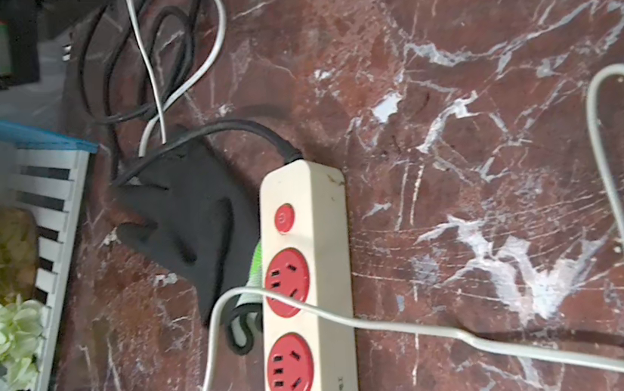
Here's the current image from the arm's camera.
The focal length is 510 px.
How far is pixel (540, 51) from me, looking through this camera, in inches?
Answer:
Approximately 9.2 inches.
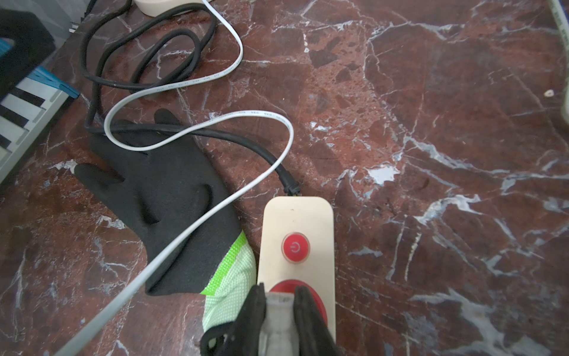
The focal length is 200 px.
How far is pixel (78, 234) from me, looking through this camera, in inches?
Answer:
Approximately 8.0 inches.
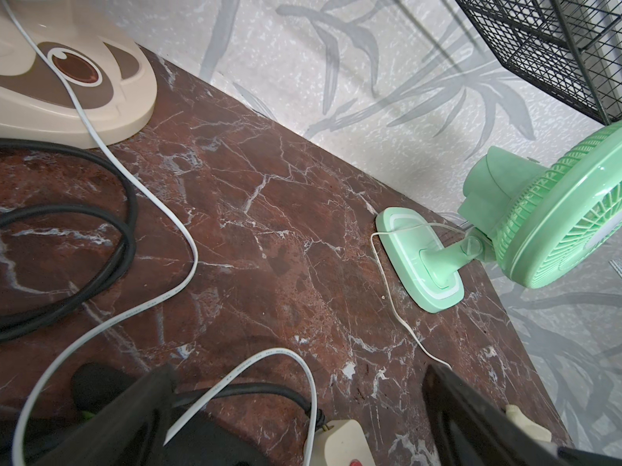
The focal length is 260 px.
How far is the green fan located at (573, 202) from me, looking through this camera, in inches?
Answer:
Approximately 11.0 inches.
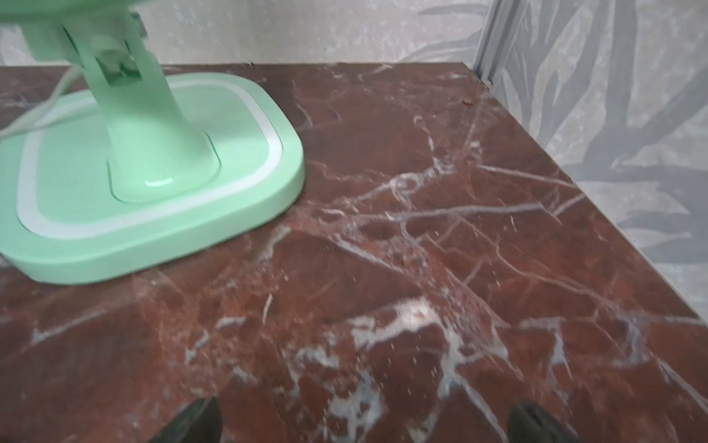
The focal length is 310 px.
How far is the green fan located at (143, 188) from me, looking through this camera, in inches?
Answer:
Approximately 7.6 inches.
